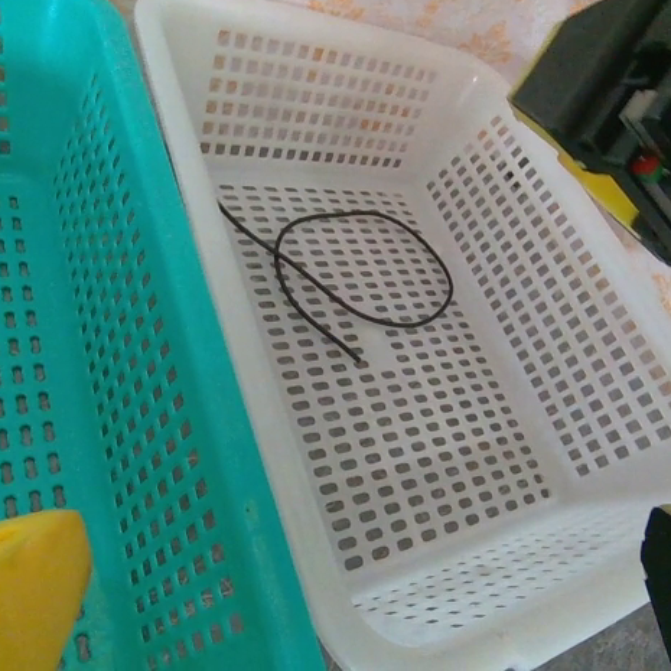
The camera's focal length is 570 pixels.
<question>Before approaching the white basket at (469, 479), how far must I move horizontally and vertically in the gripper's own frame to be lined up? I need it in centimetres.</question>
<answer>Move 6.3 cm to the right and 15.4 cm down.</answer>
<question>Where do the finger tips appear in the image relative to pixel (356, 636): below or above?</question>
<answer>In the image, the finger tips are above pixel (356, 636).</answer>
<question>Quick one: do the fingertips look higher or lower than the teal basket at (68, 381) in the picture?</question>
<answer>The fingertips are lower in the picture.</answer>
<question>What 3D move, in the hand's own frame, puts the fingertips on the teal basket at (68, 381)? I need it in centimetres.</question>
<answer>The hand-frame displacement from the fingertips to the teal basket at (68, 381) is 13.9 cm to the left, 6.8 cm down and 15.7 cm forward.</answer>
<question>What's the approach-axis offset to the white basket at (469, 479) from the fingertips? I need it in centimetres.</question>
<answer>Estimated 19.2 cm.</answer>
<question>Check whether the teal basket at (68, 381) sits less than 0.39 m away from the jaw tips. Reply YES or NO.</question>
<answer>YES</answer>
